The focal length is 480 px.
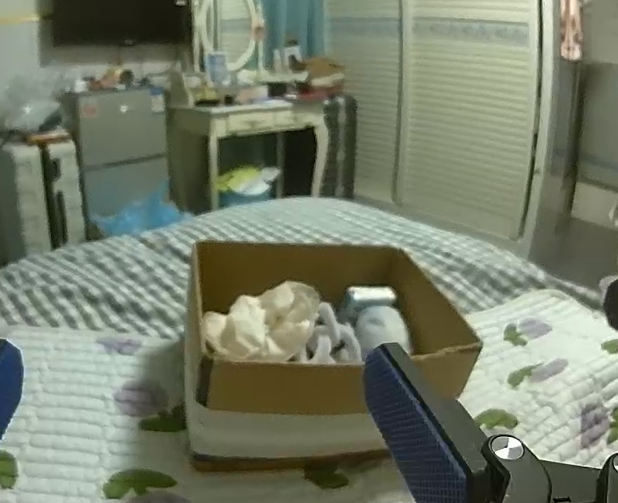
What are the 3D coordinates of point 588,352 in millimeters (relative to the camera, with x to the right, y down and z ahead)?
(299, 106, 432)

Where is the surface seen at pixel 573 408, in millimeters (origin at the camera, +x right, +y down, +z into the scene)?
(245, 139, 367)

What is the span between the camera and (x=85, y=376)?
378mm

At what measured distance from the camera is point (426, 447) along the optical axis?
0.09 m

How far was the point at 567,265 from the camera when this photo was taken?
7.628 feet

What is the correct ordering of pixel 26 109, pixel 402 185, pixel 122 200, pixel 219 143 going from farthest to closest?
pixel 402 185
pixel 219 143
pixel 122 200
pixel 26 109

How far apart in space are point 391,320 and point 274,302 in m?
0.13

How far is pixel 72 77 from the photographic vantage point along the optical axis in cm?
173.2

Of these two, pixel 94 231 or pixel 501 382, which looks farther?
pixel 94 231

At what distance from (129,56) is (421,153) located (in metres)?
1.61

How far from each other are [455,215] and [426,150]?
378 mm

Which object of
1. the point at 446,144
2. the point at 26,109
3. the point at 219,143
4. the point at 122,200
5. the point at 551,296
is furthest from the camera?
the point at 446,144

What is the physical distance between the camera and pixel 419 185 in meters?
2.63

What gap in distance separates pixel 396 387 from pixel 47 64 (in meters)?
2.13

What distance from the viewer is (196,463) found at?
0.32m

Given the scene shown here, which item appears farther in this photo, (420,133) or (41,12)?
(420,133)

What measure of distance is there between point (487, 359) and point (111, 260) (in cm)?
47.0

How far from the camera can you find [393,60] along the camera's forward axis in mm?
2523

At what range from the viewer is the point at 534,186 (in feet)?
7.12

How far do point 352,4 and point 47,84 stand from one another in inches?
71.85

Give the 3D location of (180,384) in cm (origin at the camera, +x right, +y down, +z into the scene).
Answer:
(-11.0, 12.0, 40.4)

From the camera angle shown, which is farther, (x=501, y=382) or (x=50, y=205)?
(x=50, y=205)

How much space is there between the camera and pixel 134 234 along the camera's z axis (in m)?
0.67
